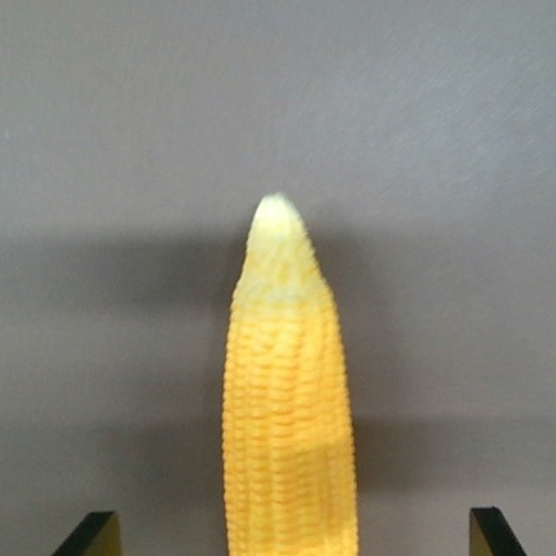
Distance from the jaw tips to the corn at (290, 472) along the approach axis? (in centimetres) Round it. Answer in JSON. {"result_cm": 3}
